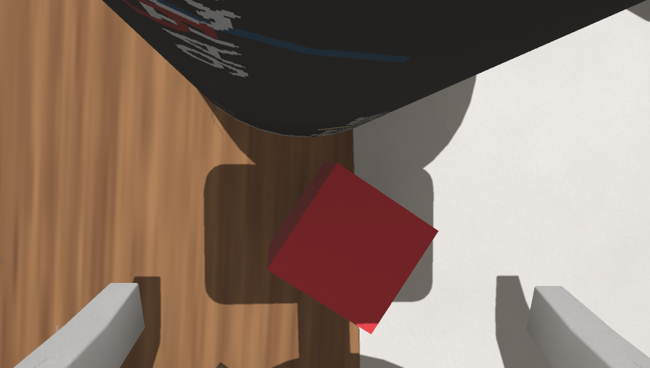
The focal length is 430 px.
**How far from the camera would you say the cube @ (349, 246) is?**
~3.7 inches

**how much further back is the surface at (431, 148) compared to the surface at (514, 28)**
~3.9 inches

**How far does the surface at (286, 226) lie from the point of view of this shot?**
~4.2 inches

**Estimate the distance that separates the surface at (245, 261) and the cube @ (349, 246).**
~1.5 inches

**What depth would a depth sensor at the camera report for the surface at (142, 195)?**
~4.6 inches

